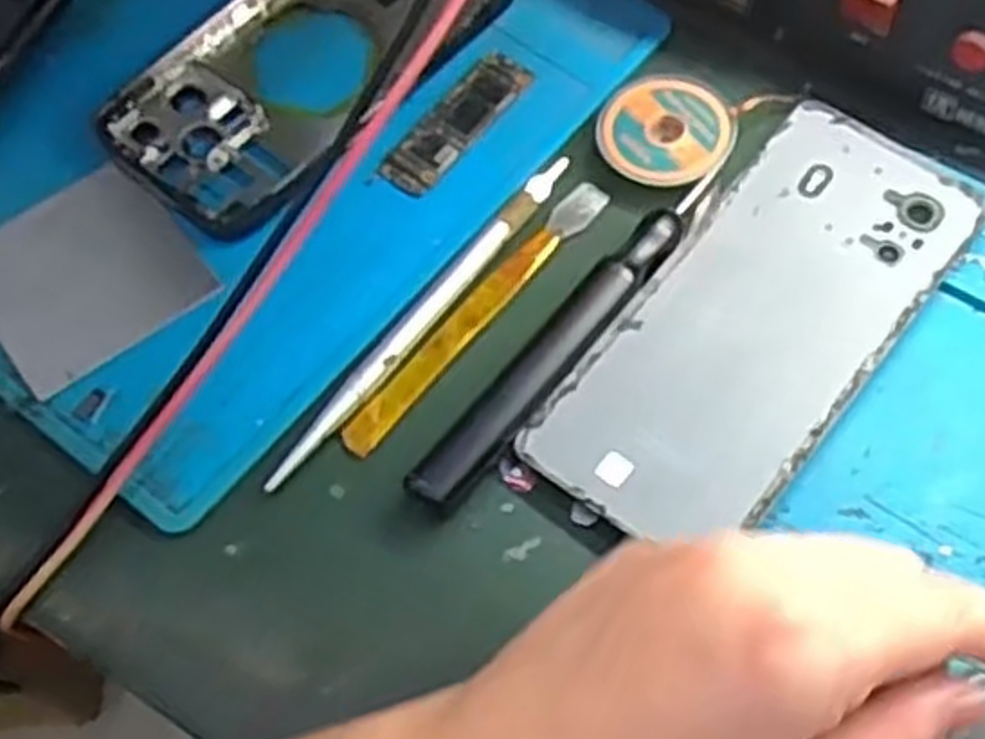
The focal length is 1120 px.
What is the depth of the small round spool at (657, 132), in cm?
37.4
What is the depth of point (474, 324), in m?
0.356
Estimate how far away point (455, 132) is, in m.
0.385
